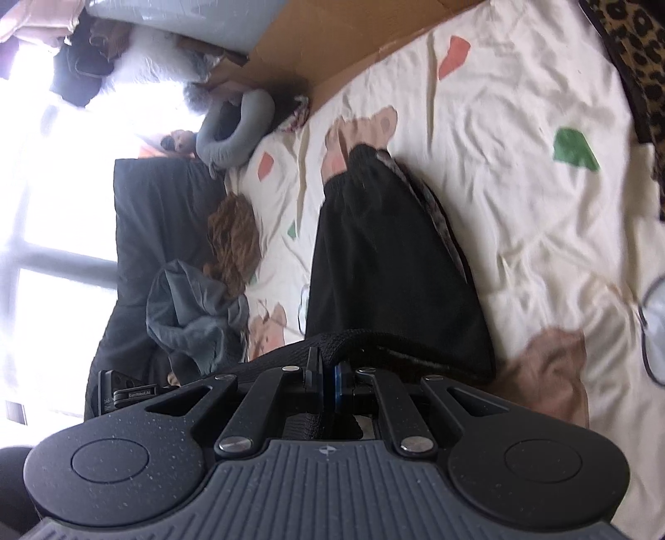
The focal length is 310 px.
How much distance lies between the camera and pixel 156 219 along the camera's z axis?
85.9cm

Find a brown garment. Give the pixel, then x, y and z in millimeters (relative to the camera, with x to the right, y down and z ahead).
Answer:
(232, 240), at (-253, -107, 784)

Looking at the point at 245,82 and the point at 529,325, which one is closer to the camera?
the point at 529,325

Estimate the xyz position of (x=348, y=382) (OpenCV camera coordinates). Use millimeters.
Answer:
(7, 34, 102)

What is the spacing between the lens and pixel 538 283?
0.712 ft

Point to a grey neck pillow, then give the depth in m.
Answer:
[236,128], 0.824 m

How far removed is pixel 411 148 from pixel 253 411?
15.68 inches

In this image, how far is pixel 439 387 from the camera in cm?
8.2

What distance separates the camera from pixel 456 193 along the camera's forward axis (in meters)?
0.310

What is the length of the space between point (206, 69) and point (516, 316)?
3.082 feet

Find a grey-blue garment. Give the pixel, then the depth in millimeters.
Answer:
(191,316), 815 millimeters

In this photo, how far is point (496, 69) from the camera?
0.263 m

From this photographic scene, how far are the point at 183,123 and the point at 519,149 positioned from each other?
3.421ft

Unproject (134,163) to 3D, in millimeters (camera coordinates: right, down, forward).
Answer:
(-659, -402, 845)

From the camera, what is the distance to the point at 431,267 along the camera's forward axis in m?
0.299

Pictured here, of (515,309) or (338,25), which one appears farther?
(338,25)

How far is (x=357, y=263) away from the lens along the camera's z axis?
0.394m

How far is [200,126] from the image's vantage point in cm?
91.9

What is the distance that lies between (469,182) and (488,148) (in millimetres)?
45

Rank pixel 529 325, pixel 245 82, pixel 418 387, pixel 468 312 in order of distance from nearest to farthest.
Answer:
1. pixel 418 387
2. pixel 529 325
3. pixel 468 312
4. pixel 245 82
